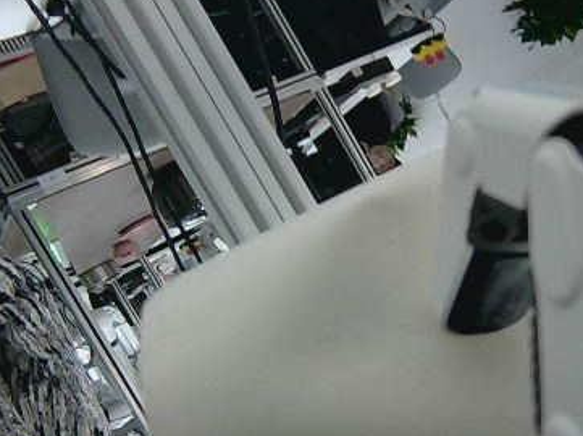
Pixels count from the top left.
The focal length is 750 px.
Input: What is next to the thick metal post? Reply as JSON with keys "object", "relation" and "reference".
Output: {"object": "black cables", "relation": "next to", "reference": "thick metal post"}
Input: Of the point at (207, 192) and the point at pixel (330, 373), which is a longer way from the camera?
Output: the point at (207, 192)
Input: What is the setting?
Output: It looks like a cluttered indoor workspace or lab with metal frames and cables.
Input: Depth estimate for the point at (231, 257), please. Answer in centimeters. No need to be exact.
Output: 16 cm
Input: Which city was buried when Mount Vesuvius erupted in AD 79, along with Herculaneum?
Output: Pompeii
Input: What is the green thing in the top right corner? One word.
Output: Plant
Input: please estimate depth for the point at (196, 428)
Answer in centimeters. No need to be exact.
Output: 14 cm
